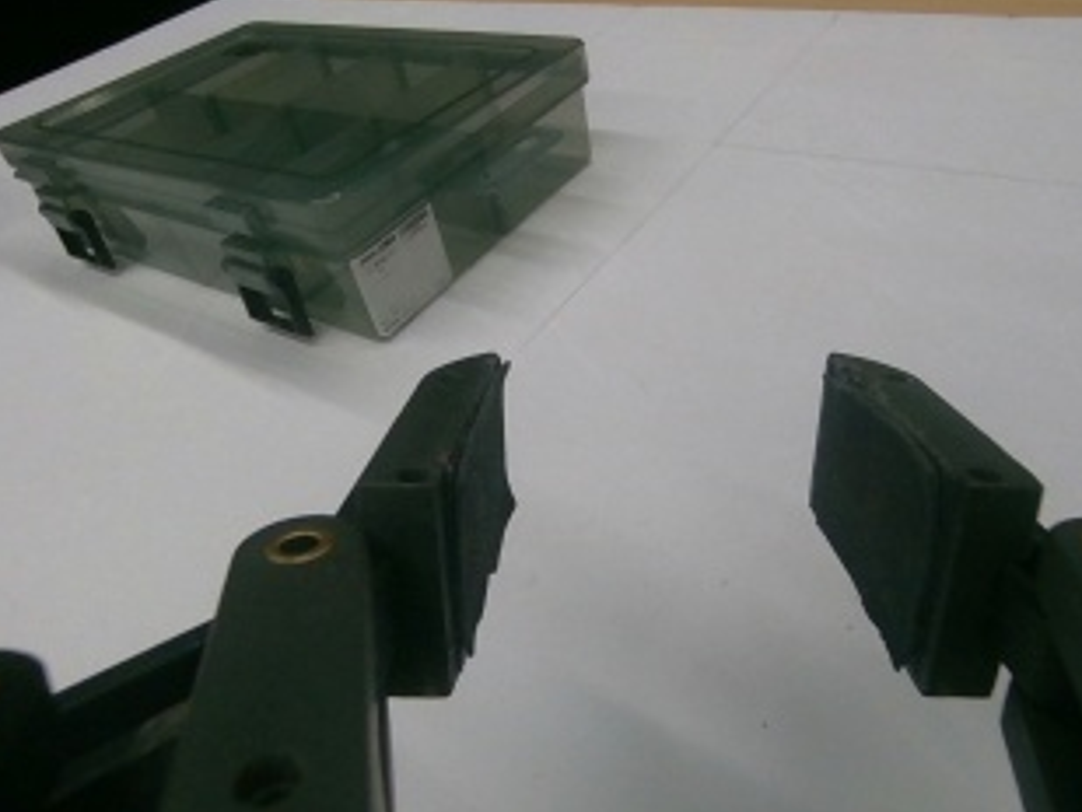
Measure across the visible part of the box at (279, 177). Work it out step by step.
True size ≈ 20.3 cm
Opposite edges: (10, 165), (556, 191)
Size in the image = sqrt((556 - 10)^2 + (191 - 165)^2) = 547 px
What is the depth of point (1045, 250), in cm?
22.3
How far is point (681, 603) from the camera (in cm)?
15.7
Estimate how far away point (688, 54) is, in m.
0.38
